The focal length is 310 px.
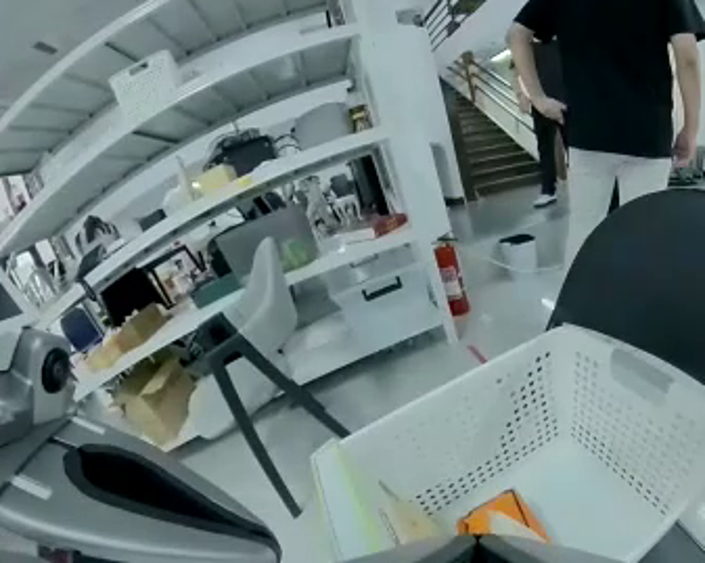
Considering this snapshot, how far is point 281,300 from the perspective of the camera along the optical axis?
101.9cm

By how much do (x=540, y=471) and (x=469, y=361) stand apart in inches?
40.86

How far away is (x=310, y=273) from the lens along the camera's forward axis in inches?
54.62

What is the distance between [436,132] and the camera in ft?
11.88

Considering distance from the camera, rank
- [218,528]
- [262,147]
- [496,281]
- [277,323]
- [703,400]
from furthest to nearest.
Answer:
1. [496,281]
2. [262,147]
3. [277,323]
4. [703,400]
5. [218,528]

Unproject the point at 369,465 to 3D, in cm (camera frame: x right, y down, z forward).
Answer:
(0.7, 20.5, 32.6)

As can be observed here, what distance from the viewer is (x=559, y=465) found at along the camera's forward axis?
333 millimetres

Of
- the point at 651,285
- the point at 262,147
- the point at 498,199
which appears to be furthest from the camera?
the point at 498,199

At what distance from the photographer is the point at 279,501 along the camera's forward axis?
1.09 m

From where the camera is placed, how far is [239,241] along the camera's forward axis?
1370 millimetres

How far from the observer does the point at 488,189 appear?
12.511ft

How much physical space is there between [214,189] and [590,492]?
149.2 centimetres

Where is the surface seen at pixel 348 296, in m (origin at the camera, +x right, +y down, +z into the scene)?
(-0.019, 0.060, 1.381)

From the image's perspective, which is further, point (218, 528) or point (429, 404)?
point (429, 404)

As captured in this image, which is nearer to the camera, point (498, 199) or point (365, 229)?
point (365, 229)

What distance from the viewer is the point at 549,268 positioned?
1.82 metres

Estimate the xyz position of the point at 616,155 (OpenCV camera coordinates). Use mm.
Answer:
(778, -472, 796)

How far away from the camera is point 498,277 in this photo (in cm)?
197.3

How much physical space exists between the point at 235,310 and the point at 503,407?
1141mm

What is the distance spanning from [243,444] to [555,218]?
107.99 inches

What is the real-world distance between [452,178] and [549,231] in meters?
1.79

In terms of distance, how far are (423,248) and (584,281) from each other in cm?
106.0

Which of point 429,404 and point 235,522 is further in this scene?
point 429,404
